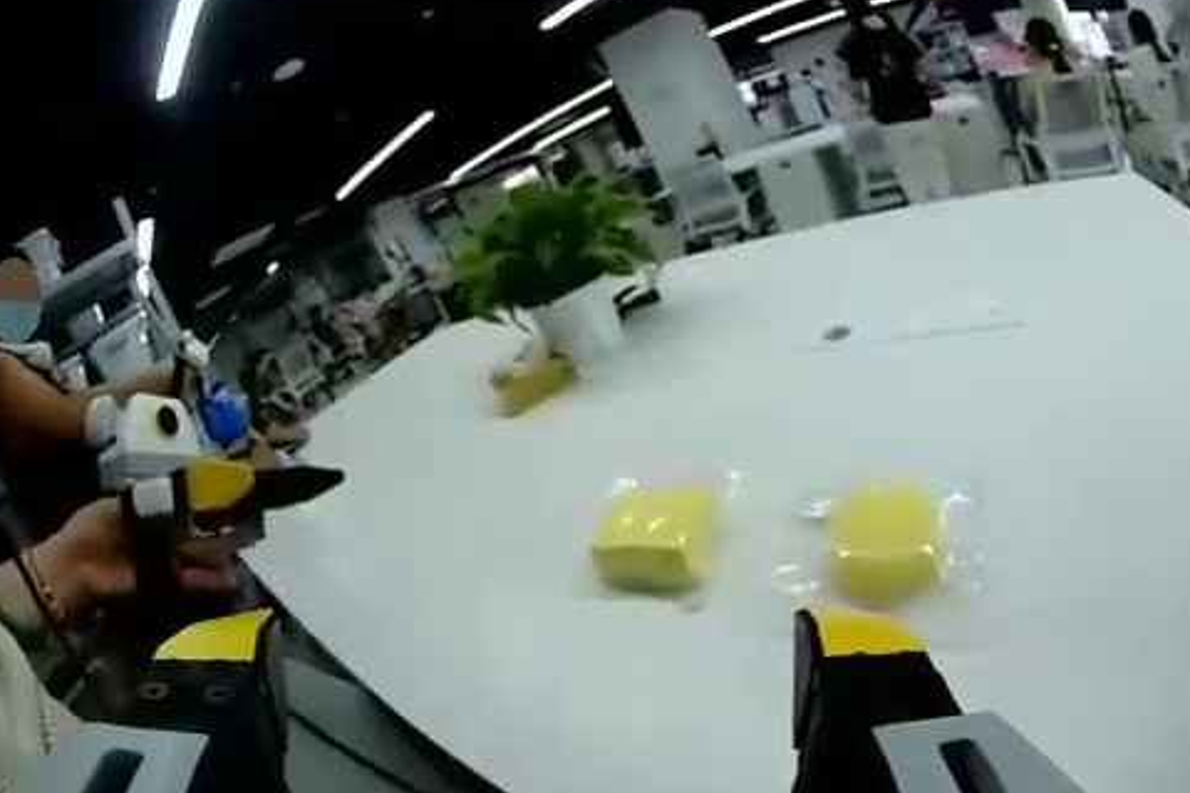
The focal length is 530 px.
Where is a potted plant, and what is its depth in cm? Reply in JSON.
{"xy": [541, 261], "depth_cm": 75.9}
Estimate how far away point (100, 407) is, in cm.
27.7
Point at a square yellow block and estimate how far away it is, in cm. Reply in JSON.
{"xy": [658, 534], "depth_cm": 37.3}
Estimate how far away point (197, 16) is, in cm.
151.6
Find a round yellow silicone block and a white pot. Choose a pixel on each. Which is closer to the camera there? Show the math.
Round yellow silicone block: at (888, 546), depth ≈ 25.2 cm
White pot: at (578, 325), depth ≈ 87.3 cm
Depths: 25.2 < 87.3
Closer: round yellow silicone block
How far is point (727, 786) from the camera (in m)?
0.205
